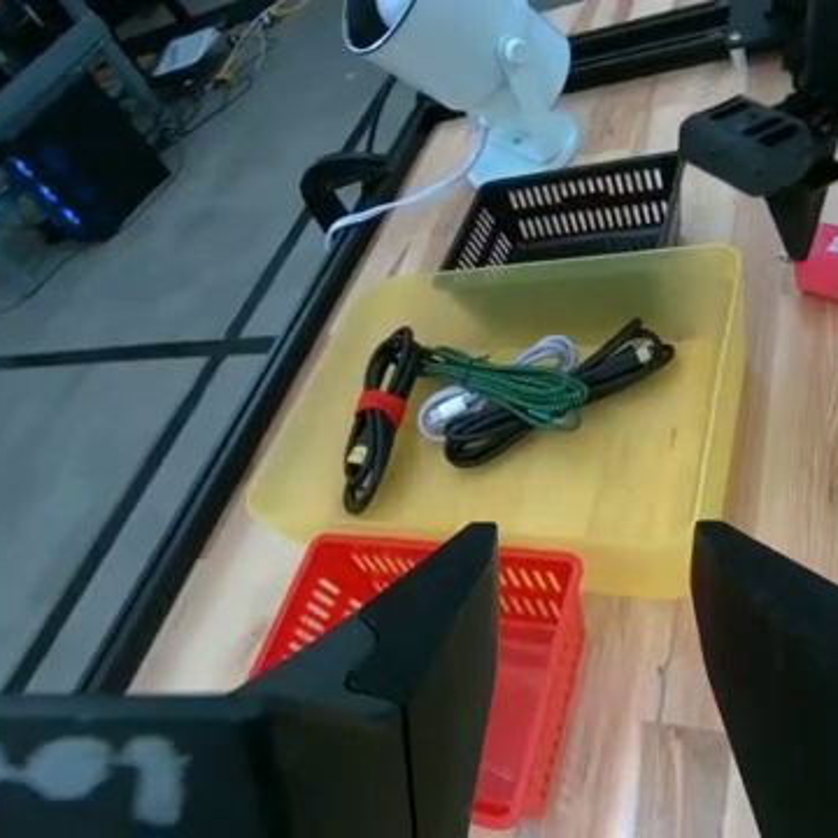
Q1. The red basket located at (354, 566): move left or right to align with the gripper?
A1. right

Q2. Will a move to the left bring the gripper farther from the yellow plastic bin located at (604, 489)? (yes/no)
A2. yes

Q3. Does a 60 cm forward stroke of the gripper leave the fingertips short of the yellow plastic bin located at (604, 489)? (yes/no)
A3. no

